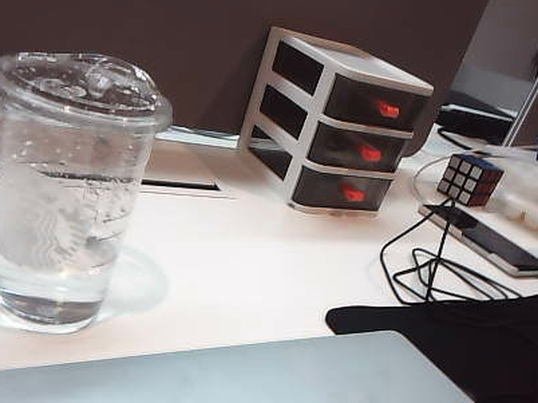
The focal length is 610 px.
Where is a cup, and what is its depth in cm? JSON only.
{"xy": [82, 117], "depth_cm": 29.5}
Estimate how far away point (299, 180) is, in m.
0.661
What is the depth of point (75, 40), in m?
0.627
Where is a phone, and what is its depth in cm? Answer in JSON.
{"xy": [506, 255], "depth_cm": 71.8}
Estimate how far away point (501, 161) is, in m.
0.903
